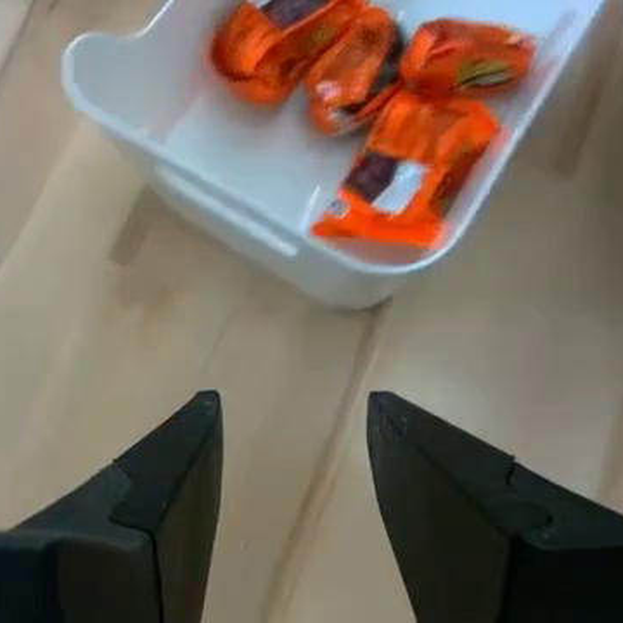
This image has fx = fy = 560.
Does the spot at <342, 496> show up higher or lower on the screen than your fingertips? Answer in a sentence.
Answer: In the image, the spot at <342, 496> appears lower than the fingertips.
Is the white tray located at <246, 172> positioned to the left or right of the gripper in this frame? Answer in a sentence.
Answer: It's left for the white tray.
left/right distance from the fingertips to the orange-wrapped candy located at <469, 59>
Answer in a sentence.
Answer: I'd say 8 centimetres right.
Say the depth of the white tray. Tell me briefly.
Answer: Roughly 25 centimetres.
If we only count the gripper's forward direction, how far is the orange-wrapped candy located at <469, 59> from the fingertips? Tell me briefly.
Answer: 15 centimetres in the pointing direction.
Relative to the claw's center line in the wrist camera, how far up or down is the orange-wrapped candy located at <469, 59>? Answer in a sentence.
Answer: Moving 8 centimetres up aligns it.
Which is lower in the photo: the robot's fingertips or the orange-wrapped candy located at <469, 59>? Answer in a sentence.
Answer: The robot's fingertips are lower in the photo.
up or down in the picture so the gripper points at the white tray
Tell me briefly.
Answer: Up, in the camera frame.
